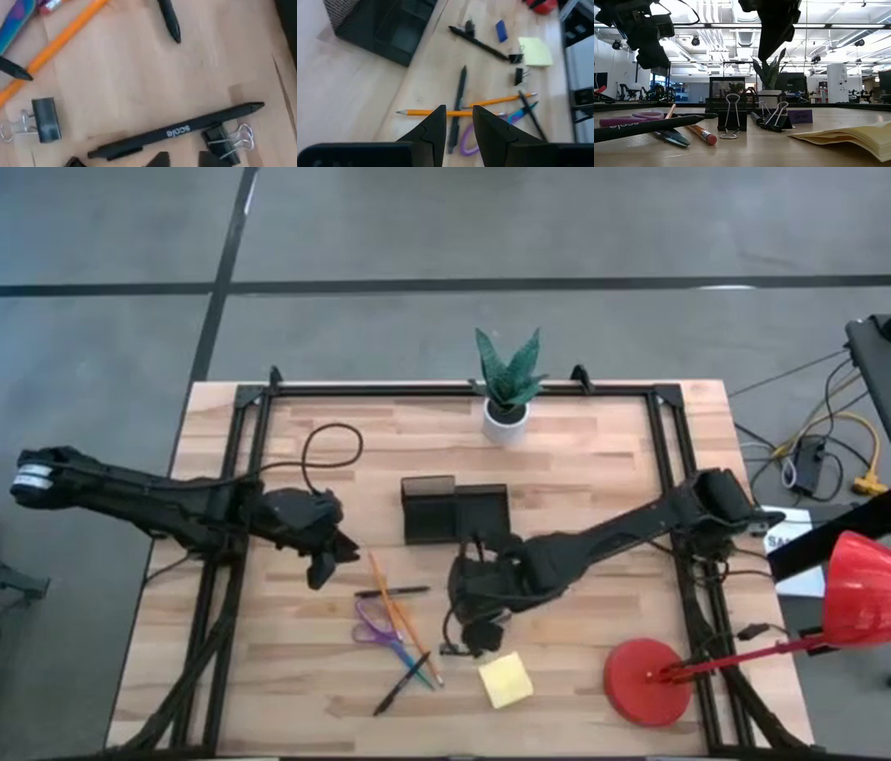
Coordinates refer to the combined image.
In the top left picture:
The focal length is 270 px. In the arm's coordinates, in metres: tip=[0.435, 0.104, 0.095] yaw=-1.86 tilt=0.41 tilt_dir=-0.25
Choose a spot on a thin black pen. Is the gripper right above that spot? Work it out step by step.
Thin black pen: at (178, 132)
Where the gripper would land: (180, 151)
Error right in the image ≈ -0.002 m
Error up in the image ≈ 0.015 m
Image right, in the arm's axes = (cos(yaw), sin(yaw)) = (cos(-1.86), sin(-1.86)) = (-0.285, -0.958)
Image up, in the arm's axes = (-sin(yaw), cos(yaw)) = (0.958, -0.285)
Move = error right · image right + error up · image up = -0.002 · (-0.285, -0.958) + 0.015 · (0.958, -0.285) = (0.015, -0.002) m
New position = tip + move = (0.435, 0.104) + (0.015, -0.002) = (0.450, 0.102) m
Distance to move = √(0.015² + (-0.002)²) = 0.015 m
Lined up (within 0.02 m)? 0.015 < 0.02, so yes
